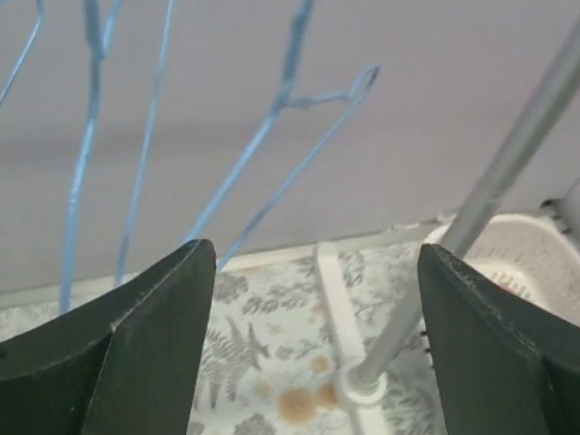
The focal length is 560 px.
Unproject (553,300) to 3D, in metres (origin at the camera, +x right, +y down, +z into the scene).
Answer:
(0.366, 0.115, 0.759)

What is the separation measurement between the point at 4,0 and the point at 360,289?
0.513m

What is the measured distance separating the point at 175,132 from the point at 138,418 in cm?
46.8

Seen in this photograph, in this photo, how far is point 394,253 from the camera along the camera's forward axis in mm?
778

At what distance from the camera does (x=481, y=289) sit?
104mm

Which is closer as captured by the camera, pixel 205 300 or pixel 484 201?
pixel 205 300

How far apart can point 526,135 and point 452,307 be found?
0.802 ft

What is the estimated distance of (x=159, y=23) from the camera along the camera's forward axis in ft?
1.430

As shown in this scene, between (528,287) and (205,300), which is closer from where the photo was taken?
(205,300)

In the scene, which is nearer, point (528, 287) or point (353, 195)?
point (353, 195)

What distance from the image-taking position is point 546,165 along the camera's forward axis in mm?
822

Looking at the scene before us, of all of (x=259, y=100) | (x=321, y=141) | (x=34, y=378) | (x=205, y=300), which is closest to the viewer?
(x=34, y=378)

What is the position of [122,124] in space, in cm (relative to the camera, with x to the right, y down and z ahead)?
(-15.1, -8.5, 51.0)

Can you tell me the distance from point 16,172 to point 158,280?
46.8 centimetres

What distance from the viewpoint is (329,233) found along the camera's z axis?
2.568 feet

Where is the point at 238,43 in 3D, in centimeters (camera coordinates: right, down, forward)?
(-4.4, -14.9, 47.3)

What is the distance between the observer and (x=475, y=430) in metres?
0.097

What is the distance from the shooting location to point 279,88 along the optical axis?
530 millimetres

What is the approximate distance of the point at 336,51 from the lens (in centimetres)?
51.3

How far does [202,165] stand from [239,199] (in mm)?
81

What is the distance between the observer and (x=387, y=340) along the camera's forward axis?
0.539 m

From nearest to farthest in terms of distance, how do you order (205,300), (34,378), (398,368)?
(34,378) → (205,300) → (398,368)

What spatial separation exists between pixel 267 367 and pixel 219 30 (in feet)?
1.233
